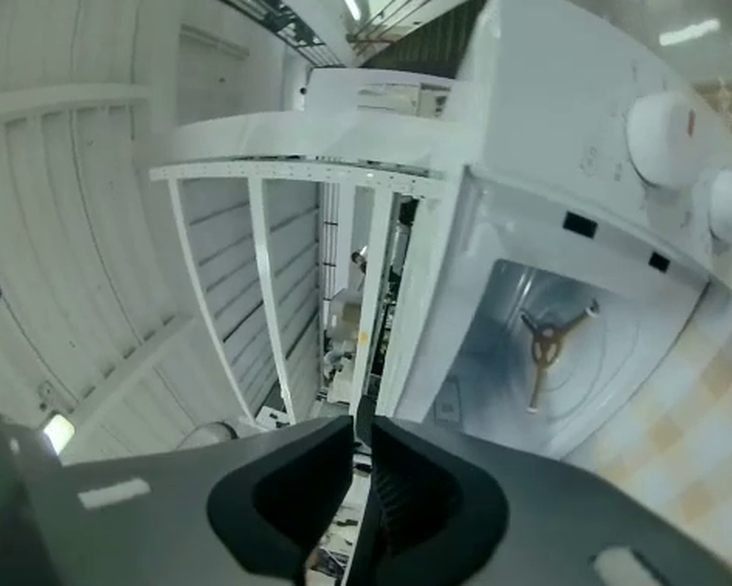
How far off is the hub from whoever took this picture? It's about 0.28 metres away.
